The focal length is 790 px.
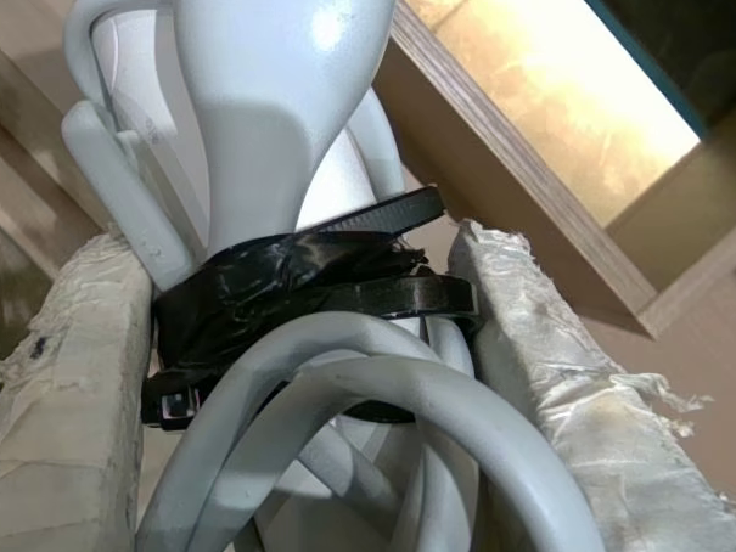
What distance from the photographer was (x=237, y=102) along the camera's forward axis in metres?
0.11

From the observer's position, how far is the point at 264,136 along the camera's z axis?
10.9cm

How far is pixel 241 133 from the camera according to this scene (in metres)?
0.11

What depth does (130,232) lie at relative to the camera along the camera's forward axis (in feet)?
0.37

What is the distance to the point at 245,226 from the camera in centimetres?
11.0

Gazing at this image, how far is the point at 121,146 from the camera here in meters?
0.12

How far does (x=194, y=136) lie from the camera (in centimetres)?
11.6

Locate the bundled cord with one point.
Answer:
(403,382)
